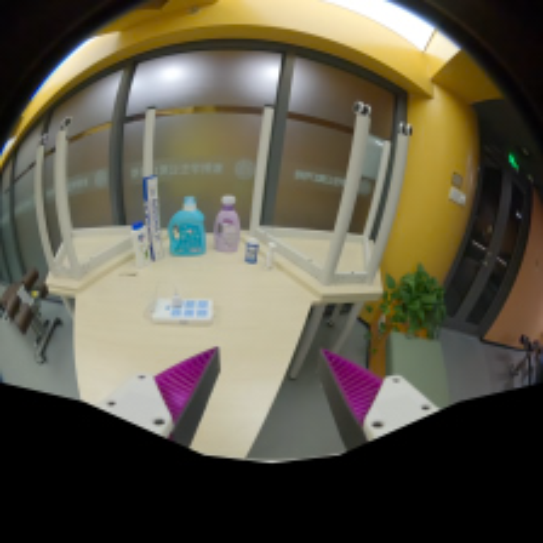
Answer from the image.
From the lens, the pale yellow table located at (231,364) is about 527 mm away.
From the lens, the white power strip located at (185,309) is about 636 mm away.
From the lens, the point at (381,272) is about 1596 mm away.
From the lens, the point at (153,333) is about 562 mm away.
